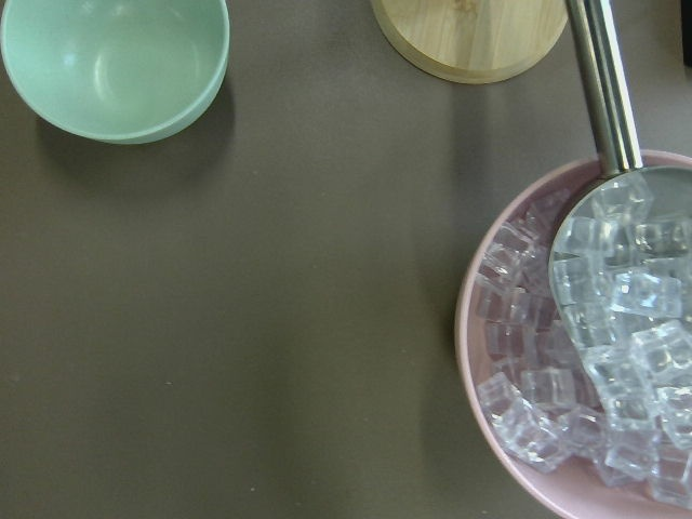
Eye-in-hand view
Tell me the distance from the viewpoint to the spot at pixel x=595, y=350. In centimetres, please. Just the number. 26.5
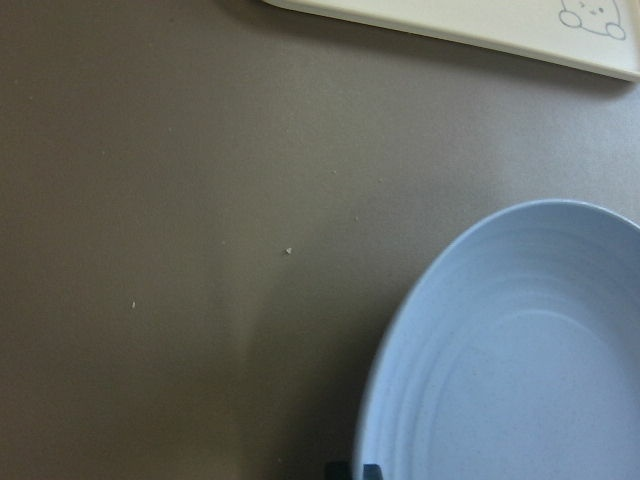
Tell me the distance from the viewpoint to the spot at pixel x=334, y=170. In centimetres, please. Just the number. 21.2
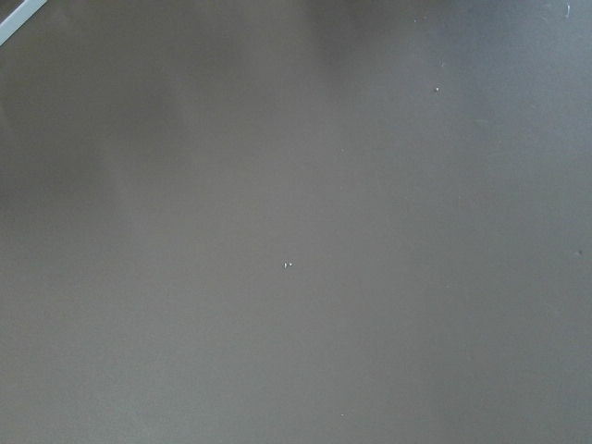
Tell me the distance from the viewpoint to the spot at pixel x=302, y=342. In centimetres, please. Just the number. 33.6
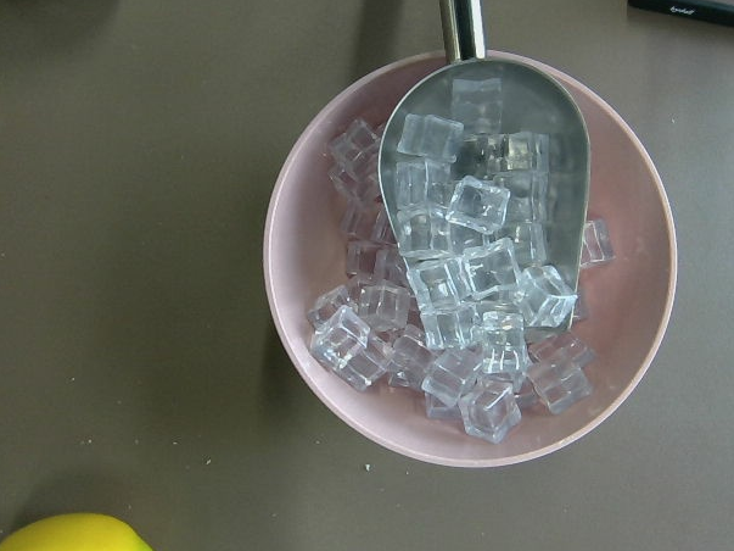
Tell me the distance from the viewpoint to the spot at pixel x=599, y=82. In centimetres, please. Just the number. 38.1
